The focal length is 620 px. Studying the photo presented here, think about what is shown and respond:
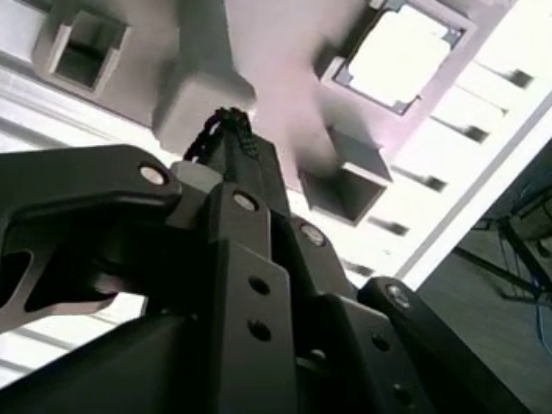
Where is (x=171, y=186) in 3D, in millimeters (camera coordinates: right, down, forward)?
(-20, -4, 118)

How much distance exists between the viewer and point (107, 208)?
102mm

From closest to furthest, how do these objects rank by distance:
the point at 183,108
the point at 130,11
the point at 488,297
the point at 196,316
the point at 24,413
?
the point at 24,413 → the point at 196,316 → the point at 183,108 → the point at 130,11 → the point at 488,297

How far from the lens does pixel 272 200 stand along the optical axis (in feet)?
0.457

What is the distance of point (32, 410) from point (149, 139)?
0.316m

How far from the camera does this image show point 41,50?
32.6 centimetres

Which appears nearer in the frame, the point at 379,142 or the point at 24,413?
the point at 24,413

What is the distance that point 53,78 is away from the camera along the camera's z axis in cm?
29.3

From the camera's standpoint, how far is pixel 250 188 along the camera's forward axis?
13.9 cm

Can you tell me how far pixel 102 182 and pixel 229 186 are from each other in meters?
0.029

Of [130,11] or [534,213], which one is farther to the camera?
[534,213]

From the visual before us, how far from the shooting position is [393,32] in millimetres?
328

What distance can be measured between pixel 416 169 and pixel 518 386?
5.322 ft

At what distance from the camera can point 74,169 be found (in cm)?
10.3

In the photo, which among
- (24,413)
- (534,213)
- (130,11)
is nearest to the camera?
(24,413)

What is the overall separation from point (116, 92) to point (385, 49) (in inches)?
5.85

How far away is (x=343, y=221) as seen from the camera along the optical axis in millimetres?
365

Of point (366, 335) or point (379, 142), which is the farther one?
point (379, 142)

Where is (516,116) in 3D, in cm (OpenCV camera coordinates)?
(14.3, -5.5, 39.2)

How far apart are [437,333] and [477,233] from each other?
53.18 inches

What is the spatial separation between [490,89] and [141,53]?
203mm

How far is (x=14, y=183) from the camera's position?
0.092m

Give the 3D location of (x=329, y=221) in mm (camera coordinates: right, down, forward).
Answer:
(34, 9, 418)
